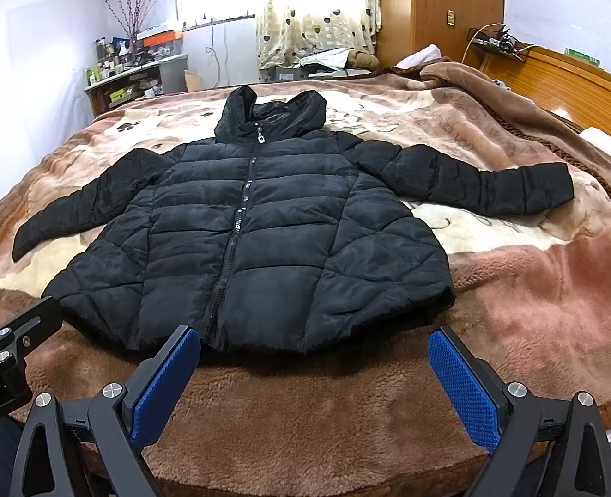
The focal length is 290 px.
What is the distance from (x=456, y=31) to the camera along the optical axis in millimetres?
956

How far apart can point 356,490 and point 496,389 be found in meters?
0.186

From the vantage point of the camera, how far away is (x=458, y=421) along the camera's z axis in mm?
196

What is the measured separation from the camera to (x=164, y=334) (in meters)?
0.240

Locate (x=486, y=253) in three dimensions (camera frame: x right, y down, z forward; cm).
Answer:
(25.2, 0.6, 33.8)

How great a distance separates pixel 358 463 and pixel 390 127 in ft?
2.472

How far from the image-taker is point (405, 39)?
1.114m

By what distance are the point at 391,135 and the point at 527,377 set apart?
617 mm

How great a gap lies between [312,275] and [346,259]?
41 millimetres

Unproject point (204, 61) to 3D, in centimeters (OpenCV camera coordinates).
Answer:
(-78.5, -143.6, 173.4)

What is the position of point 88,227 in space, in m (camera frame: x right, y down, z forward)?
(-0.438, -0.042, 0.449)

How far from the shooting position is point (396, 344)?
0.260m

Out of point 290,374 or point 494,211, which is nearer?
point 290,374

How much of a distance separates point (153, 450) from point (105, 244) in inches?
11.98

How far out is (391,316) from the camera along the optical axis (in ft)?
0.720

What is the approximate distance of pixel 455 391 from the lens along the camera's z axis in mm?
82

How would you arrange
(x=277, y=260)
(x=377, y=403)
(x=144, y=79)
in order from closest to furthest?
(x=377, y=403) → (x=277, y=260) → (x=144, y=79)

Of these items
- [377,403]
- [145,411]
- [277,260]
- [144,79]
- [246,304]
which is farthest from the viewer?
[144,79]

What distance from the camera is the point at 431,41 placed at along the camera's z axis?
3.334 feet

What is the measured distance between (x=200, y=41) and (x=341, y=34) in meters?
1.062

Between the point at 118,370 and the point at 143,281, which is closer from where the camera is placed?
the point at 118,370

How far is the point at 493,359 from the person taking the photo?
0.232 m

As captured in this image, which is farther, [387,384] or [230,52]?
[230,52]
